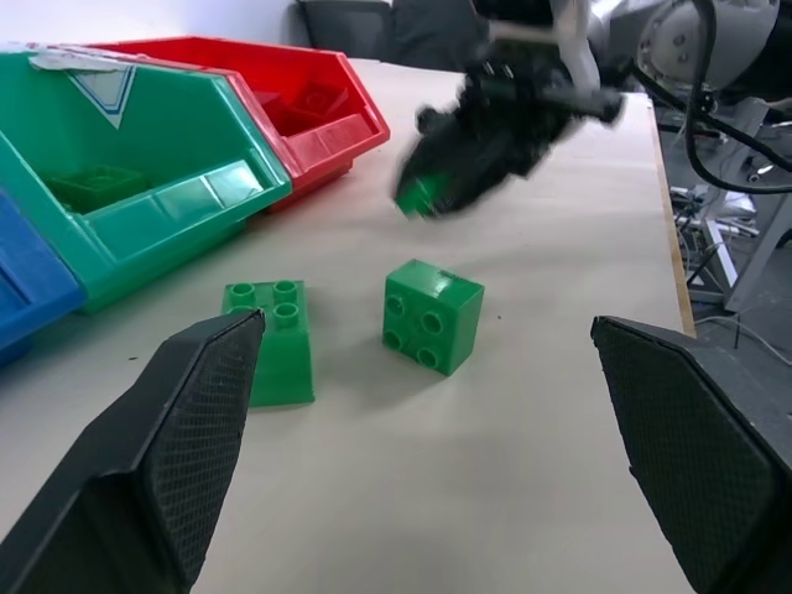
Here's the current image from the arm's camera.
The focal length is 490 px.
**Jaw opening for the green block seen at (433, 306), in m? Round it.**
roughly 0.04 m

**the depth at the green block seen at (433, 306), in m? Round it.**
roughly 0.17 m

